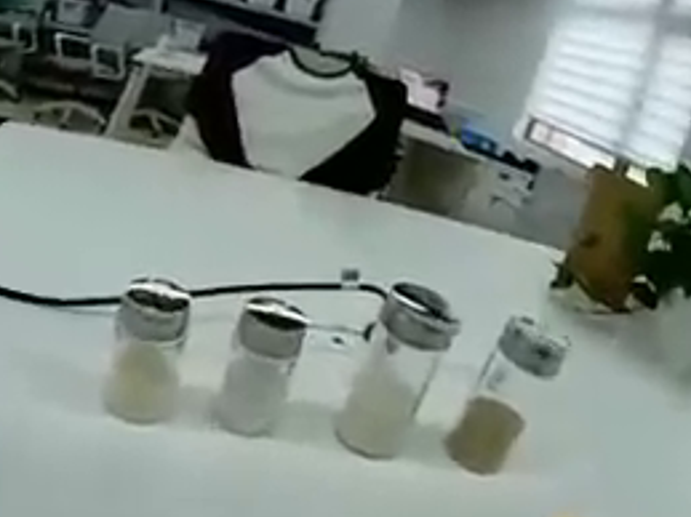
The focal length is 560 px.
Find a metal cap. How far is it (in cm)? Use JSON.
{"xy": [414, 313], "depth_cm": 35.8}
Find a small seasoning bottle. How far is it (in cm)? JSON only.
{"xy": [505, 401], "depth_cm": 39.2}
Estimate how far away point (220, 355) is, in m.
0.469
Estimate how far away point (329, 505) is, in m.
0.344
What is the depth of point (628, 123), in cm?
282.6
